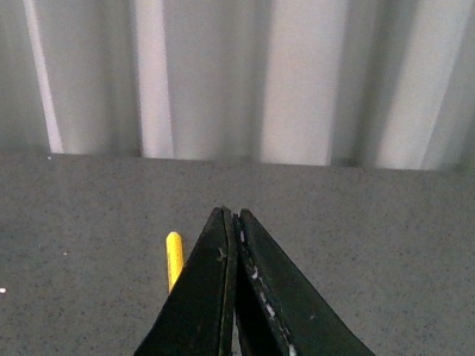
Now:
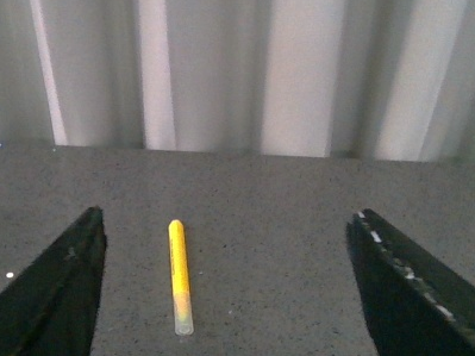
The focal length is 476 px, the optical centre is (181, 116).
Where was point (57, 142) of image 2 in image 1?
[53, 149]
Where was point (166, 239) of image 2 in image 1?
[163, 252]
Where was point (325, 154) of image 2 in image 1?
[326, 162]
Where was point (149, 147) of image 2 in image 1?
[146, 155]
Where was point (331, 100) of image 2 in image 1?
[332, 108]
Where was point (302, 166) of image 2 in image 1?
[303, 174]
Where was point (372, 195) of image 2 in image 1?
[373, 205]
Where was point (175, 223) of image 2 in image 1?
[173, 235]
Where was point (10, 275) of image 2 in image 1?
[2, 290]
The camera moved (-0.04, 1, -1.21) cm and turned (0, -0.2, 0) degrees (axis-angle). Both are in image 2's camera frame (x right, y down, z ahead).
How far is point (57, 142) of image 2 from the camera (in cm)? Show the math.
Match in image 1: (53, 149)
Lens distortion: small
Without the rotation = (53, 149) rotated by (0, 0.2, 0) degrees = (55, 149)
Shift in y = 149 - 142 = 7 px, too small to triangulate
Depth by eye ≈ 67.8 cm
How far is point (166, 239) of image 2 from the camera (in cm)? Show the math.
Match in image 1: (163, 252)
Lens distortion: small
Without the rotation = (163, 252) rotated by (0, 0.2, 0) degrees = (165, 252)
Shift in y = 252 - 239 = 13 px
Pixels from centre = 252 - 116 = 136 px
Depth = (focal length · move down - pixels from centre · move ahead) / shift = (476 · 1 - 136 · (-1.21)) / 13 = (476 - (-164.56)) / 13 = 640.56 / 13 = 49.3 cm
